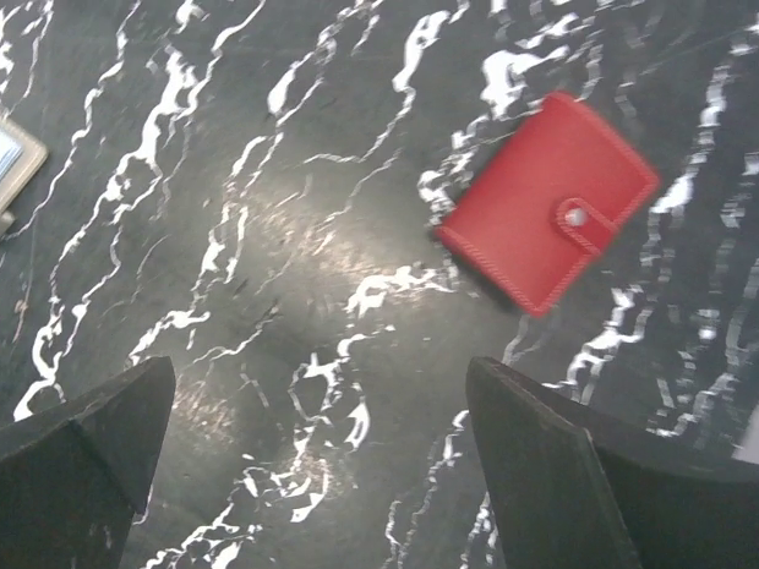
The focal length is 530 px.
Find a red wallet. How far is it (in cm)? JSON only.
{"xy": [546, 207], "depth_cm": 28.6}
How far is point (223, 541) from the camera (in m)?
0.301
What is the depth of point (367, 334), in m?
0.305
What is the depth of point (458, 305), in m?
0.309
